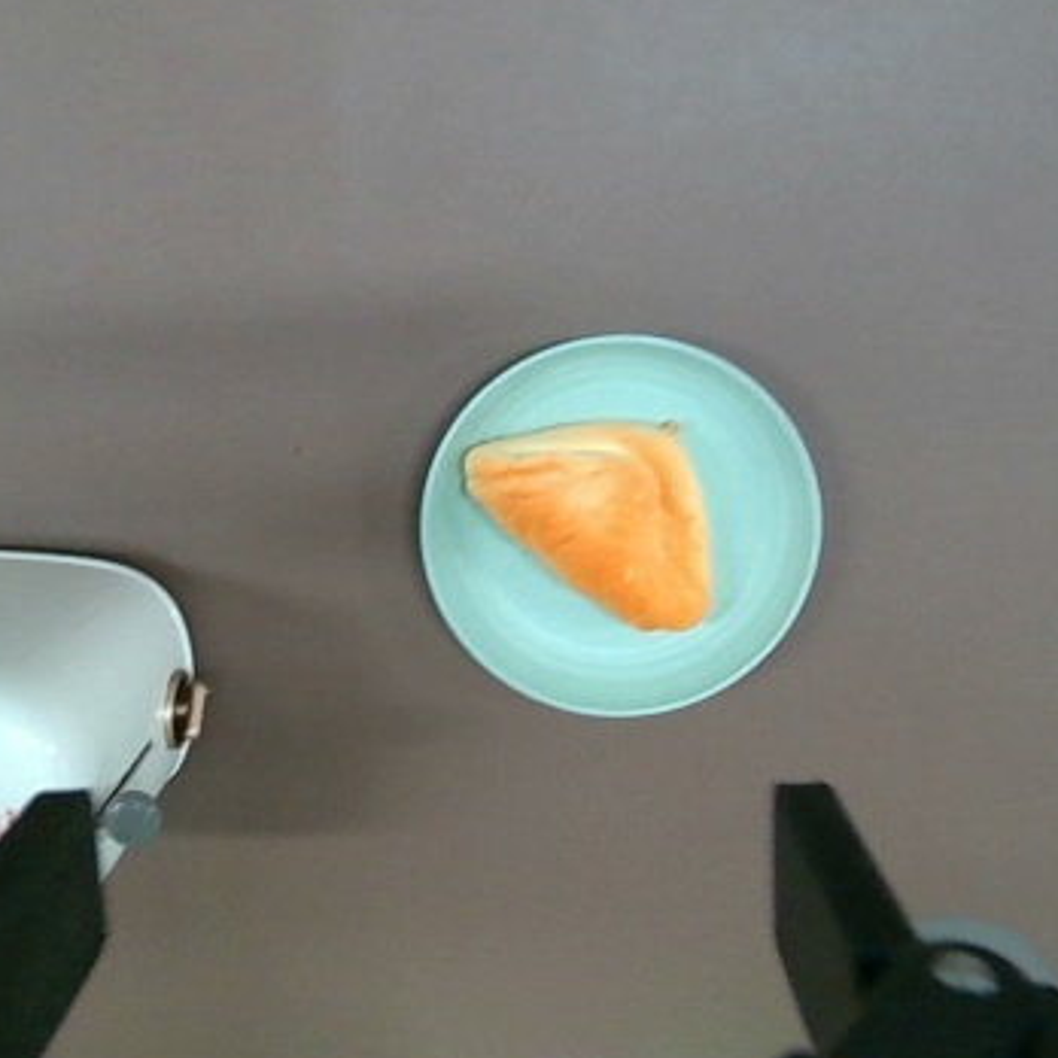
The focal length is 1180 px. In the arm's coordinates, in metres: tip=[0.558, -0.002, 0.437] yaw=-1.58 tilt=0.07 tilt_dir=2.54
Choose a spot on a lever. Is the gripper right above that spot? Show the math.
Lever: at (129, 810)
Where the gripper would land: (542, 315)
Gap right in the picture: about -0.179 m
Gap up in the picture: about -0.196 m
Picture right, in the arm's axes = (cos(yaw), sin(yaw)) = (cos(-1.58), sin(-1.58)) = (-0.009, -1.000)
Picture up, in the arm's axes = (-sin(yaw), cos(yaw)) = (1.000, -0.009)
Move = gap right * picture right + gap up * picture up = -0.179 * (-0.009, -1.000) + (-0.196) * (1.000, -0.009) = (-0.194, 0.181) m
New position = tip + move = (0.558, -0.002) + (-0.194, 0.181) = (0.364, 0.179) m
Length of the move = sqrt((-0.194)^2 + 0.181^2) = 0.265 m
Lined up (within 0.02 m)? 0.265 >= 0.02, so no
